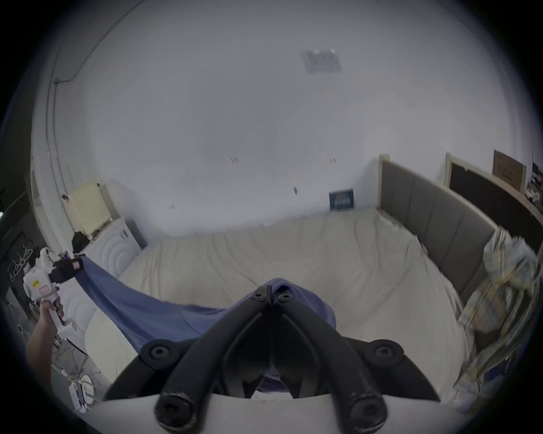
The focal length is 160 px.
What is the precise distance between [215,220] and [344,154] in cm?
102.4

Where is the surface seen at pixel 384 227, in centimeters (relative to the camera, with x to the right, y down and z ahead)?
(59.4, 5.2, 71.1)

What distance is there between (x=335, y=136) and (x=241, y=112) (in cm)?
58.5

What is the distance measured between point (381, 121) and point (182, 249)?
161.8 cm

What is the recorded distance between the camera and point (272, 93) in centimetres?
75.3

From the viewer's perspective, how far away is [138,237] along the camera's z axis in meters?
1.319

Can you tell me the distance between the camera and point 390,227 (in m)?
0.690

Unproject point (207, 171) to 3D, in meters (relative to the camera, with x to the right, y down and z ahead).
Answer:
(-0.434, -0.313, 1.008)

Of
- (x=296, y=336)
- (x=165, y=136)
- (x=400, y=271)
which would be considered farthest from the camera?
(x=165, y=136)

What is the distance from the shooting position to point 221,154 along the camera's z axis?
3.116ft

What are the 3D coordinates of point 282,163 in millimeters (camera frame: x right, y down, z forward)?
(72, -335, 959)

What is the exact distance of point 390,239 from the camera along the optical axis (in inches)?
24.83

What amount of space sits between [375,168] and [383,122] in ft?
1.060

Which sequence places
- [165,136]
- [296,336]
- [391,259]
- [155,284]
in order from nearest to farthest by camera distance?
[296,336] → [391,259] → [155,284] → [165,136]

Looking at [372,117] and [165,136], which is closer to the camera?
[372,117]

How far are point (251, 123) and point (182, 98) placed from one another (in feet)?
1.716

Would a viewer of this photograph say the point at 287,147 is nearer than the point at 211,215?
Yes

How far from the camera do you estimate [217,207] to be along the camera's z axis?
44.67 inches

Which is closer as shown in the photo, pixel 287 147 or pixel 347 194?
pixel 287 147

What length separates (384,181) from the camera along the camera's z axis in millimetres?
820

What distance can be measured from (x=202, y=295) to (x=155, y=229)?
105.9cm

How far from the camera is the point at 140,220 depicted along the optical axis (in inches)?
49.86

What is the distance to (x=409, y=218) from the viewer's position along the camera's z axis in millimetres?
597
